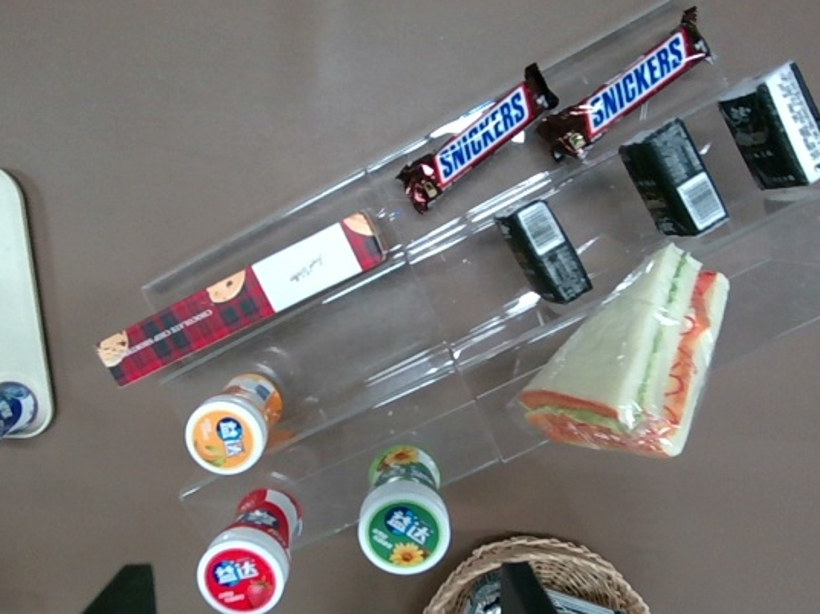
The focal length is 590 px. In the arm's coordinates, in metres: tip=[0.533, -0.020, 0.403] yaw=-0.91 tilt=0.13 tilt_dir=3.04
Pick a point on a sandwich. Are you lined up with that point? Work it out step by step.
Sandwich: pixel (623, 384)
Spot straight below the gripper: (399, 327)
Offset right in the image ≈ 0.128 m
Offset up in the image ≈ 0.006 m (measured in the arm's xy plane; from this camera angle, the point appears below the landing spot)
Image right, in the arm's axes = (cos(yaw), sin(yaw)) = (cos(-0.91), sin(-0.91)) = (0.614, -0.790)
Image up, in the arm's axes = (-sin(yaw), cos(yaw)) = (0.790, 0.614)
Move = offset right × image right + offset up × image up = 0.128 × (0.614, -0.790) + 0.006 × (0.790, 0.614) = (0.083, -0.097) m
Goal = tip + move = (0.533, -0.020) + (0.083, -0.097) = (0.616, -0.117) m
Distance to move = √(0.083² + (-0.097)²) = 0.128 m
Lined up (within 0.02 m)? 0.128 ≥ 0.02, so no
